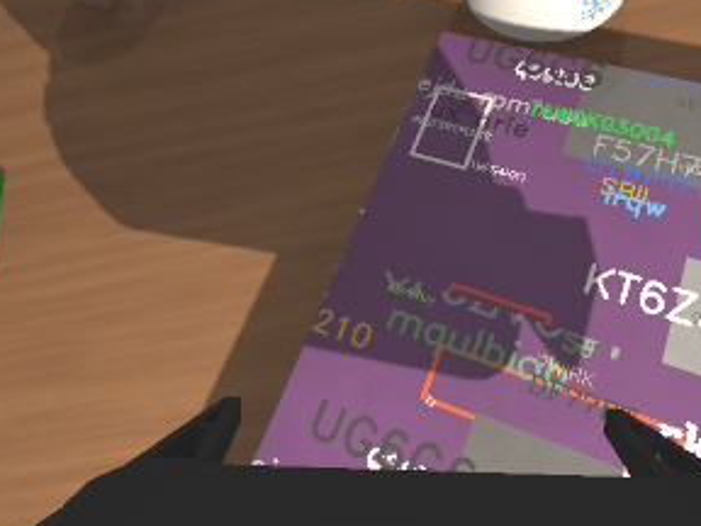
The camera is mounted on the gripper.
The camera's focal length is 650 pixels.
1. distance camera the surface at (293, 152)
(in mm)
~254 millimeters
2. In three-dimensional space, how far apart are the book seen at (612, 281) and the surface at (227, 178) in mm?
~149 millimeters
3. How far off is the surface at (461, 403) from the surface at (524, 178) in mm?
~69 millimeters
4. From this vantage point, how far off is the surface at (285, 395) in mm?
~188 millimeters
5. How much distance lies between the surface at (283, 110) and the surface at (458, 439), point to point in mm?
~150 millimeters
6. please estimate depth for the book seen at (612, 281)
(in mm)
~179 millimeters
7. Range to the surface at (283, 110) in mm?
~263 millimeters
